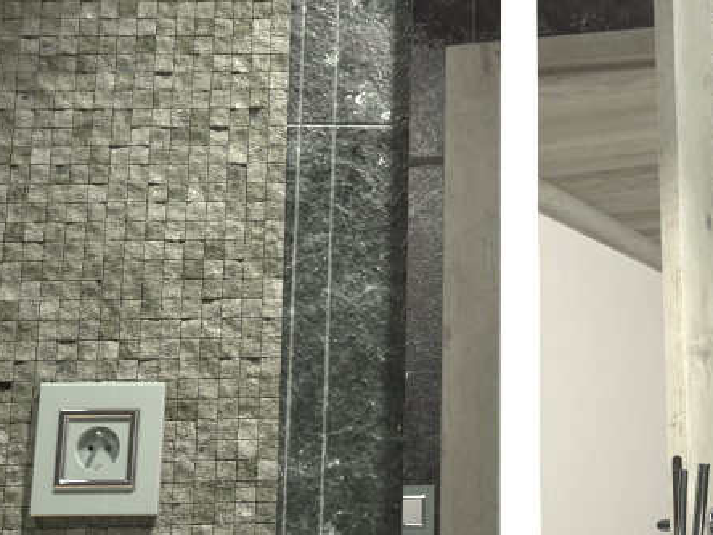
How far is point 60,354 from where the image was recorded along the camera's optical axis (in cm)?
149

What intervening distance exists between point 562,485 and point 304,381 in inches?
11.2

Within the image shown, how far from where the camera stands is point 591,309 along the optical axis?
1.41 m

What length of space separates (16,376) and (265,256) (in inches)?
10.7

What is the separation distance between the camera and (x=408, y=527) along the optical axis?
1385 millimetres

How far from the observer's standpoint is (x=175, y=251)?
1.50m

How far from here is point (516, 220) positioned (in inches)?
56.4

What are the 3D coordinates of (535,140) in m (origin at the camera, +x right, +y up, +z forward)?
(0.19, 0.13, 1.45)

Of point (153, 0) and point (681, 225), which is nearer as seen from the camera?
point (681, 225)

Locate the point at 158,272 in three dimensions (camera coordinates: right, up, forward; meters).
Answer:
(-0.20, 0.00, 1.50)

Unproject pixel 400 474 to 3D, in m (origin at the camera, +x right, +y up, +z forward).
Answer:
(0.05, -0.21, 1.44)

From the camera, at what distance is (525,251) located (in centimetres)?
143

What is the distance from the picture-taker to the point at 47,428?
1.47m

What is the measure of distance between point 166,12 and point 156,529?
543 millimetres

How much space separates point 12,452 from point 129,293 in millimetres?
190

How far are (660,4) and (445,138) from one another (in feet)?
0.90

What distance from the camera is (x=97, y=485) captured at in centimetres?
145

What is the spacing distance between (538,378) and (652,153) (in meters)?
0.26

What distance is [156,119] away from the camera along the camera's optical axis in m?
1.53

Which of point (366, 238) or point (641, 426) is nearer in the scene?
point (641, 426)
